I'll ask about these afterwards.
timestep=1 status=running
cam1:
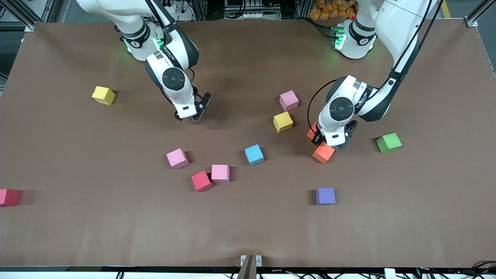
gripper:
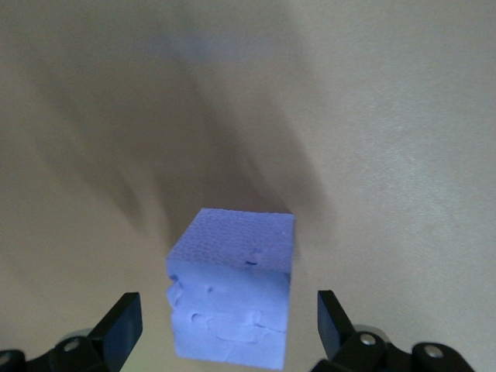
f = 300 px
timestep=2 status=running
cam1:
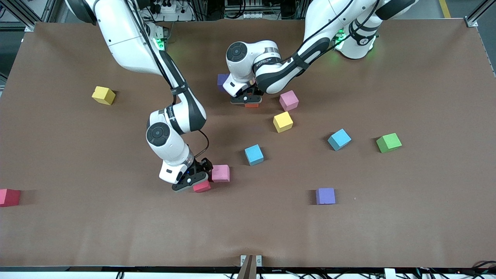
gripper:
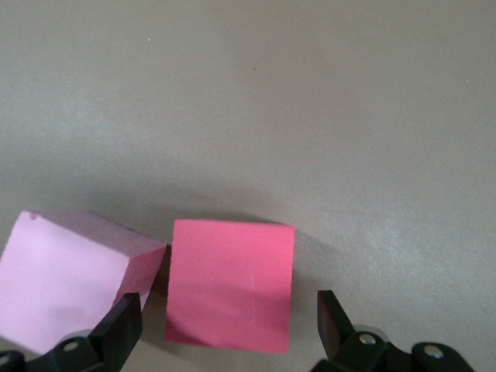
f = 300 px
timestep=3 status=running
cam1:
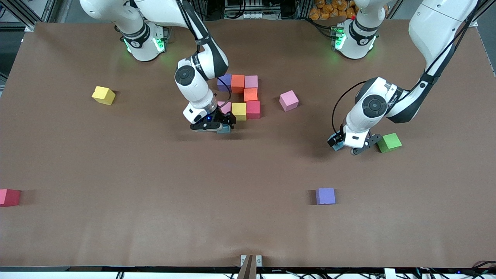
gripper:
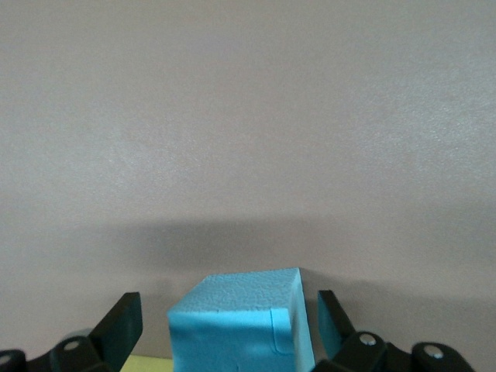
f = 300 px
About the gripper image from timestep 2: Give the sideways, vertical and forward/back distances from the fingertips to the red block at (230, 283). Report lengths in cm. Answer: 0.2 cm right, 1.7 cm up, 2.2 cm back
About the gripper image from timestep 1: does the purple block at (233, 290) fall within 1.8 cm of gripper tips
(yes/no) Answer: no
